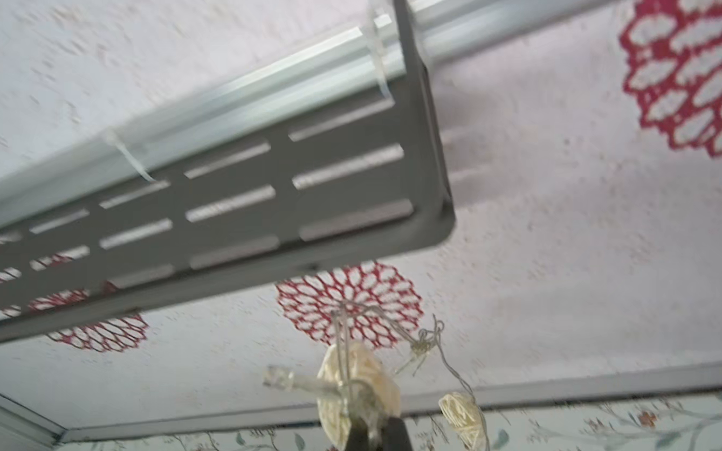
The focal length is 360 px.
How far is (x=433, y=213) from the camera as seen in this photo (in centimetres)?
19.4

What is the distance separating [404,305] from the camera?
1.355 feet

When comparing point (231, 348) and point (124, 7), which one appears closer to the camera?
point (124, 7)

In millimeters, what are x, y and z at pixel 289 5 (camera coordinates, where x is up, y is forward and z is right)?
(129, 234, -45)

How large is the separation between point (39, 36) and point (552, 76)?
1.172 feet

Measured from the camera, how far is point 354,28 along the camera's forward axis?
22.1 centimetres

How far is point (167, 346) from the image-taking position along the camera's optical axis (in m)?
0.528

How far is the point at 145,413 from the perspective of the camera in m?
0.675

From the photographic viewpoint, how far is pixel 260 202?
0.815 ft

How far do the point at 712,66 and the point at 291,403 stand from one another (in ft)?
2.012

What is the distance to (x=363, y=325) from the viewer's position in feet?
1.463

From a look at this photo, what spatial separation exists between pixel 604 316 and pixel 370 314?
258 millimetres

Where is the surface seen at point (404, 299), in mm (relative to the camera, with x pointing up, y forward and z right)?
(-78, 406, 51)

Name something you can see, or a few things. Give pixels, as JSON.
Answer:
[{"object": "string lights", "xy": [358, 382]}]

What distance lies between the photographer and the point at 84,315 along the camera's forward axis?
0.290 metres

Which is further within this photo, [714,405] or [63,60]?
[714,405]

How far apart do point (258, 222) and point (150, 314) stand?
0.333 metres
